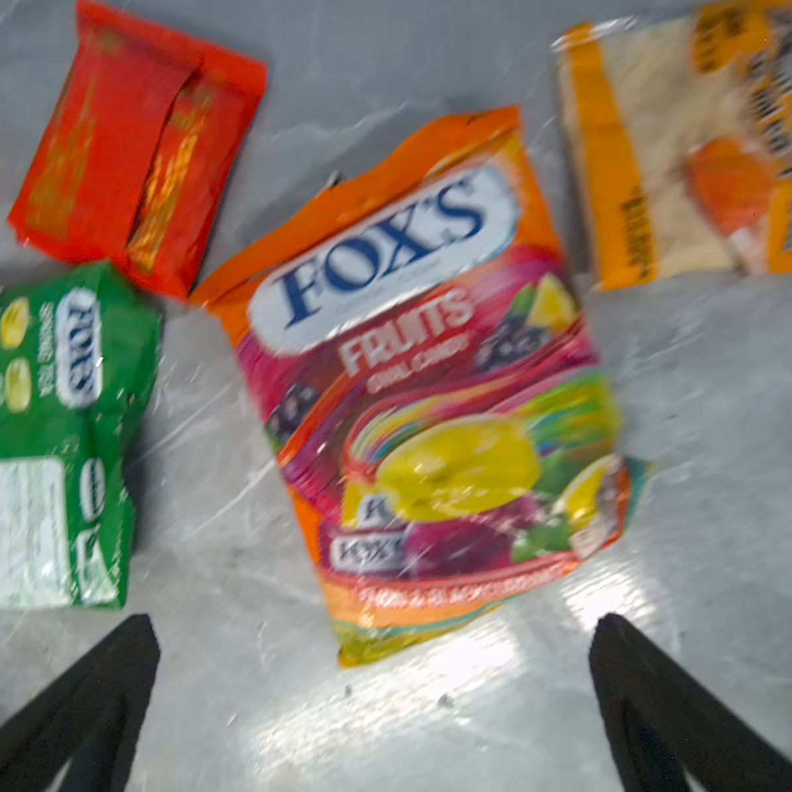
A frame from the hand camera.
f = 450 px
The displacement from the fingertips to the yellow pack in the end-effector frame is 11.0 cm right, 8.8 cm up and 10.4 cm forward.
